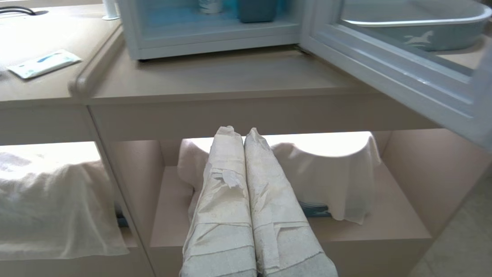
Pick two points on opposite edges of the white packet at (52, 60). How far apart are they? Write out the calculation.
Actual size ≈ 12.2 cm
Opposite edges: (15, 73), (74, 54)
Size in pixels = √((74 − 15)² + (73 − 54)²) = 62 px
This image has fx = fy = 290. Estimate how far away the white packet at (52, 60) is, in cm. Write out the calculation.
Distance from the camera = focal length × actual size / size in pixels = 290 × 12.2 / 62 = 57.1 cm
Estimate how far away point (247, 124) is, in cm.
55.0
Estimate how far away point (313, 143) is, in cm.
76.1
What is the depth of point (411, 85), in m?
0.385
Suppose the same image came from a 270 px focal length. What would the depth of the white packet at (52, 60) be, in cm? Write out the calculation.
Distance from the camera = focal length × actual size / size in pixels = 270 × 12.2 / 62 = 53.1 cm
